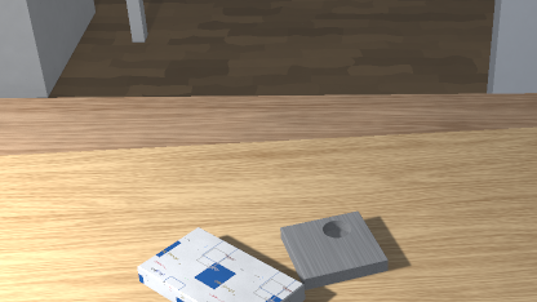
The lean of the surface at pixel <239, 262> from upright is 90°.
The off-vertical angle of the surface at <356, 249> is 90°.
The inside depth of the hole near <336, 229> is 0.8 cm.
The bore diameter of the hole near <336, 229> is 2.1 cm.
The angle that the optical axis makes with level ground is 32°.
